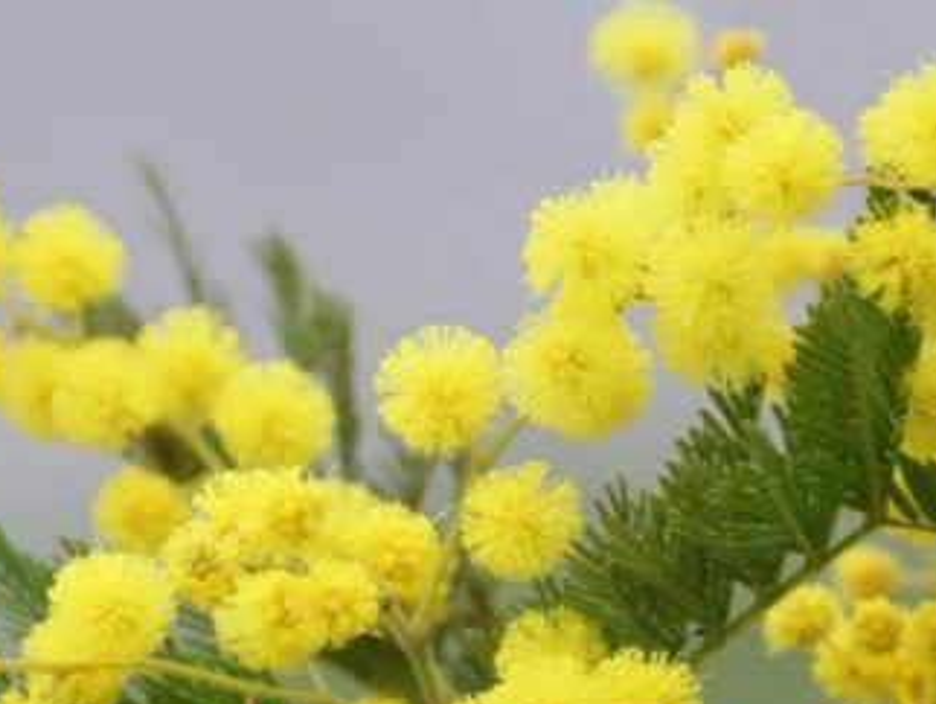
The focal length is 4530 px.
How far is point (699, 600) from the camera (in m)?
0.31
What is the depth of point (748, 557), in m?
0.31
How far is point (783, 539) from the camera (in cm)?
30.3
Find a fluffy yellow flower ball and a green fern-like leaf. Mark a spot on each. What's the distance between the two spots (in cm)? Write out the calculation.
Fluffy yellow flower ball: pixel (577, 370), depth ≈ 30.2 cm
Green fern-like leaf: pixel (751, 493), depth ≈ 29.8 cm
Gap across the image ≈ 1.4 cm
Depth gap = 30.2 - 29.8 = 0.4 cm
Total distance = sqrt(gap across the image^2 + depth gap^2) = sqrt(1.4^2 + 0.4^2) = 1.5 cm
